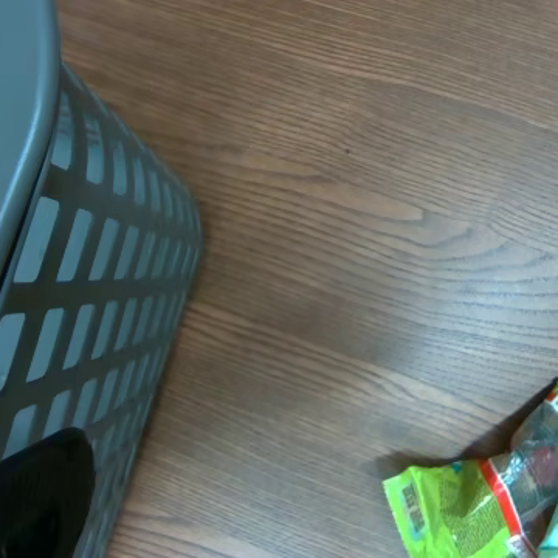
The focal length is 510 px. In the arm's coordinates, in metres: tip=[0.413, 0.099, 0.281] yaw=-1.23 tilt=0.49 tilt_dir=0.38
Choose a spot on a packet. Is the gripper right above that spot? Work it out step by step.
Packet: pixel (470, 506)
Where the gripper would land: (356, 340)
Offset right in the image ≈ 0.077 m
Offset up in the image ≈ -0.106 m
Image right, in the arm's axes = (cos(yaw), sin(yaw)) = (cos(-1.23), sin(-1.23)) = (0.334, -0.942)
Image up, in the arm's axes = (-sin(yaw), cos(yaw)) = (0.942, 0.334)
Move = offset right · image right + offset up · image up = 0.077 · (0.334, -0.942) + (-0.106) · (0.942, 0.334) = (-0.074, -0.108) m
New position = tip + move = (0.413, 0.099) + (-0.074, -0.108) = (0.339, -0.009) m
Length of the move = √((-0.074)² + (-0.108)²) = 0.131 m
Lined up (within 0.02 m)? 0.131 ≥ 0.02, so no
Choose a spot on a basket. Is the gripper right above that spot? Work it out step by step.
Basket: pixel (27, 225)
Where the gripper would land: (356, 340)
Offset right in the image ≈ -0.072 m
Offset up in the image ≈ 0.046 m
Image right, in the arm's axes = (cos(yaw), sin(yaw)) = (cos(-1.23), sin(-1.23)) = (0.334, -0.942)
Image up, in the arm's axes = (-sin(yaw), cos(yaw)) = (0.942, 0.334)
Move = offset right · image right + offset up · image up = -0.072 · (0.334, -0.942) + 0.046 · (0.942, 0.334) = (0.019, 0.083) m
New position = tip + move = (0.413, 0.099) + (0.019, 0.083) = (0.432, 0.182) m
Length of the move = √(0.019² + 0.083²) = 0.085 m
Lined up (within 0.02 m)? 0.085 ≥ 0.02, so no
